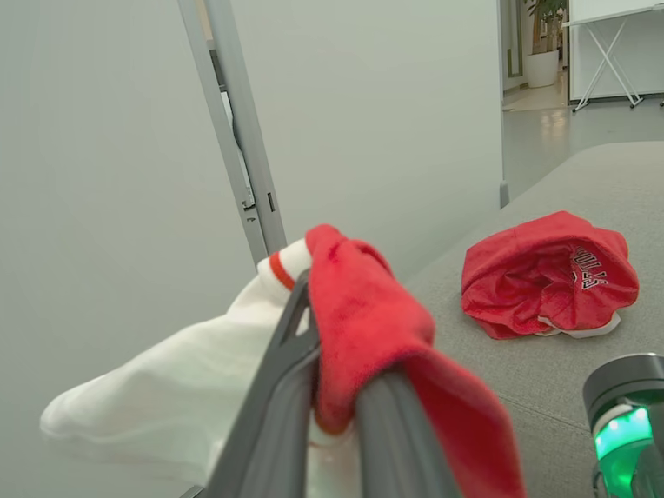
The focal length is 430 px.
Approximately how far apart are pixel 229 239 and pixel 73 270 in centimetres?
24.1

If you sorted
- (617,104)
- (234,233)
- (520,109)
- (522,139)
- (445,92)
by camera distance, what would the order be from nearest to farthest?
(234,233) < (445,92) < (522,139) < (617,104) < (520,109)

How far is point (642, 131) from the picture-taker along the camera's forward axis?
2.788 meters

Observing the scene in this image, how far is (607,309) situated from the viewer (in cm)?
43.8

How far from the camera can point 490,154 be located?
1.362m

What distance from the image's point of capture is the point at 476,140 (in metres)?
1.284

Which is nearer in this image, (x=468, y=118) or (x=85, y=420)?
(x=85, y=420)

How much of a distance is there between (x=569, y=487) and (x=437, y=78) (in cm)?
96.3

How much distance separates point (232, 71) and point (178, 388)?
660 mm

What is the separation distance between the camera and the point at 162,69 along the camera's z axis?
1.954 feet

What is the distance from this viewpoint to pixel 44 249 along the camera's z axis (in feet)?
1.684

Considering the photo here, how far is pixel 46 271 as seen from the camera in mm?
517

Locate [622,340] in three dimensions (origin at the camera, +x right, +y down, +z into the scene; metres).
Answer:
(0.303, 0.095, 0.444)

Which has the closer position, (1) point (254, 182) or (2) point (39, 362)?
(2) point (39, 362)

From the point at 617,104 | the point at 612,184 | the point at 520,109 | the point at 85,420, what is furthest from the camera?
the point at 520,109

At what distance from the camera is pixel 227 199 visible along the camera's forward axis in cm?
69.9

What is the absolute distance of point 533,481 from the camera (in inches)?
16.16

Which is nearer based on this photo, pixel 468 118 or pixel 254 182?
pixel 254 182

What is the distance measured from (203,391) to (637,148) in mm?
1260

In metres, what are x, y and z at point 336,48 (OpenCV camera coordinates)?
(0.010, -0.388, 0.830)

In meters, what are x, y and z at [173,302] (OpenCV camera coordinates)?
(-0.244, 0.084, 0.648)

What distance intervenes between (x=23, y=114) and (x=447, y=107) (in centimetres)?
96.4

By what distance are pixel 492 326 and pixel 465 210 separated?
85.2 cm
